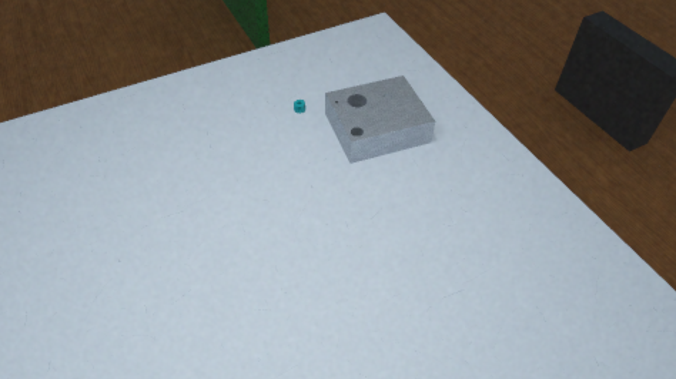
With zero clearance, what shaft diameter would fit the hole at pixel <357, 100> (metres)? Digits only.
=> 0.040
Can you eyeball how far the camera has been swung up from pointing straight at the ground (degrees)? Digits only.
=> 39
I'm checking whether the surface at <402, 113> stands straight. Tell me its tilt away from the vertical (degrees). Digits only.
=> 90
